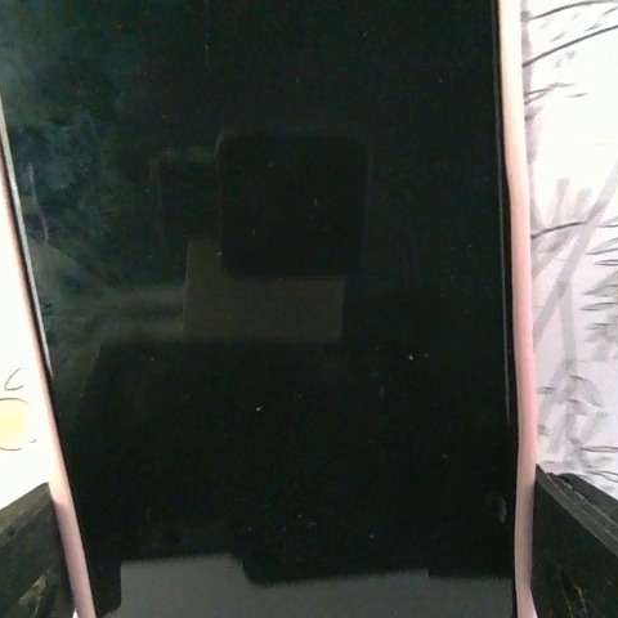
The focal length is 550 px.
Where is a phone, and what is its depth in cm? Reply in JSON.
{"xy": [263, 215], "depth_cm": 8.0}
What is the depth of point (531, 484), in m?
0.087
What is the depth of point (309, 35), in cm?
7.7
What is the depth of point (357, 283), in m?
0.083
